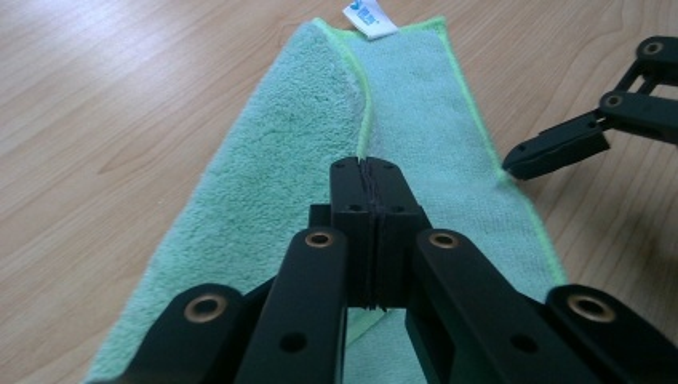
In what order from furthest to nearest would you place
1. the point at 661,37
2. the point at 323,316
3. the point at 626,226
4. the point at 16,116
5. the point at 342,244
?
the point at 16,116 > the point at 626,226 > the point at 661,37 > the point at 342,244 > the point at 323,316

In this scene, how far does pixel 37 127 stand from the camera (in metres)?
0.189

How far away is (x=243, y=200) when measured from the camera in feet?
0.532

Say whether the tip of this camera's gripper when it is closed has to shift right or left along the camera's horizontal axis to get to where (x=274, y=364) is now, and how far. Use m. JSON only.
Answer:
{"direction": "left", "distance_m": 0.019}

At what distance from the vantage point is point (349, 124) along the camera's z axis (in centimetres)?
18.2

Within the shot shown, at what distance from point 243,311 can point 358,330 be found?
0.302ft

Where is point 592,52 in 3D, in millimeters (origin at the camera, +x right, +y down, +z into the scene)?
(164, -91, 223)

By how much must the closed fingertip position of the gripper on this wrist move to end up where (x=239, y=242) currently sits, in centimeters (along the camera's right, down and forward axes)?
(-5.3, 1.5, 3.9)

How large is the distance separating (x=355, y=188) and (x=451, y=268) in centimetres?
4.1

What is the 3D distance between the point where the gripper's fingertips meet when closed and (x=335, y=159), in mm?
67

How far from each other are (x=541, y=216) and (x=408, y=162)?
7.0 centimetres

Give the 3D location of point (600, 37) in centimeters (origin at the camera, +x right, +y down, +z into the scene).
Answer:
(17.4, -10.3, 23.0)

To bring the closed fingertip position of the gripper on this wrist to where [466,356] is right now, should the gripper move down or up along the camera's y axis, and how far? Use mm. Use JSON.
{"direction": "down", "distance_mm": 19}

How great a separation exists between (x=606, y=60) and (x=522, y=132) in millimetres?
90

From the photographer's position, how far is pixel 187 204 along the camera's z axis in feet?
0.529

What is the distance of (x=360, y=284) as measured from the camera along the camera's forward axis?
0.288 feet

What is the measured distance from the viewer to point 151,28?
0.738ft

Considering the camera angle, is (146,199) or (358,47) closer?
(146,199)

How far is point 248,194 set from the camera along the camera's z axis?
0.163m

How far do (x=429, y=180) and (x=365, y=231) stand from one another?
0.099 metres

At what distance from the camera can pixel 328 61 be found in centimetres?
19.4

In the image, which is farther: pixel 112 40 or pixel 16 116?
pixel 112 40

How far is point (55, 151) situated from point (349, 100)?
0.158 metres

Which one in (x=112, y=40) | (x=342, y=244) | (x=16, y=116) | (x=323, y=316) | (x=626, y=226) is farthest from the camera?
(x=112, y=40)

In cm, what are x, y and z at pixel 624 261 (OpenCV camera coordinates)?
(13.3, 3.2, 16.1)

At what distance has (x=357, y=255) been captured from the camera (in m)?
0.088
